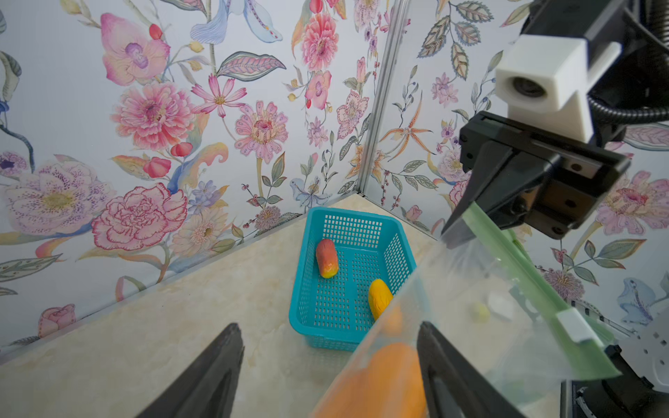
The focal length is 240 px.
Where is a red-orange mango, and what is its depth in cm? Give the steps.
Pixel: (326, 257)
Opposite edges: (323, 239), (331, 277)
Size in the image = √((331 − 323)² + (277 − 239)²) = 39 px
Physical size ≈ 10.3 cm
Depth = focal length × physical size / size in the image = 240 × 10.3 / 39 = 63.4 cm
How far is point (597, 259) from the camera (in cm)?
60.6
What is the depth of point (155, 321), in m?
0.454
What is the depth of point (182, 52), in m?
0.397
